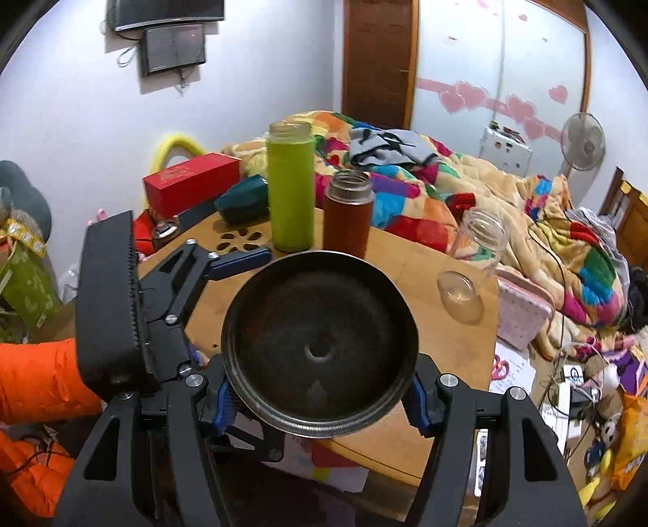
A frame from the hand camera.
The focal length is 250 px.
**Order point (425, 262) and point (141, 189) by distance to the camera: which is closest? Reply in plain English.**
The nearer one is point (425, 262).

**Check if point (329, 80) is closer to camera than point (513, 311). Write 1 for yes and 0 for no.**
0

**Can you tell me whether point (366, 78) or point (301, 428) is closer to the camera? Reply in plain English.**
point (301, 428)

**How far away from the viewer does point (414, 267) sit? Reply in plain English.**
Maybe 35.4 cm.

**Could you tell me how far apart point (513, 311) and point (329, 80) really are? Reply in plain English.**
Around 291.4 cm.

